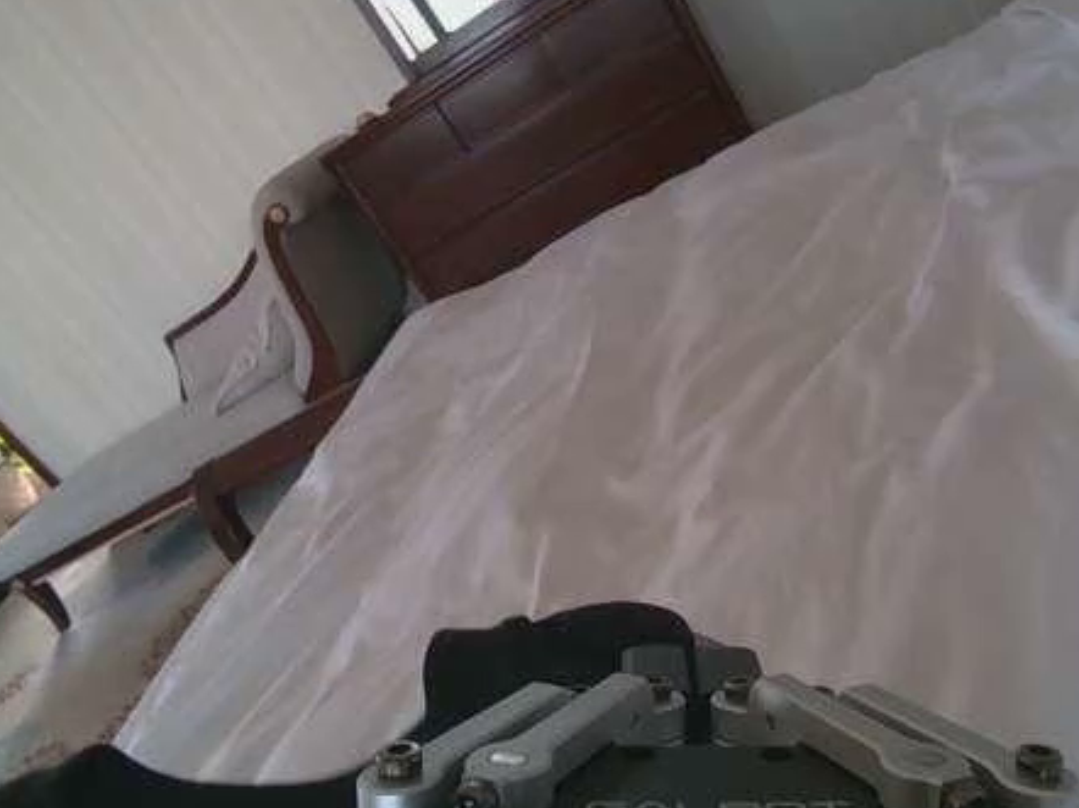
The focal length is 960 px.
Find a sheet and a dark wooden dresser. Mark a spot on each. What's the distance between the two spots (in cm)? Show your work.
Sheet: at (999, 399), depth ≈ 54.7 cm
Dark wooden dresser: at (591, 96), depth ≈ 261.9 cm
Gap across the image ≈ 99.3 cm
Depth gap = 261.9 - 54.7 = 207.2 cm
Straight-line distance = sqrt(gap across the image^2 + depth gap^2) = sqrt(99.3^2 + 207.2^2) = 229.8 cm
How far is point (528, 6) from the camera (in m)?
2.742
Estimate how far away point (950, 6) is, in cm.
284.6
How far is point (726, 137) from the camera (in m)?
2.644
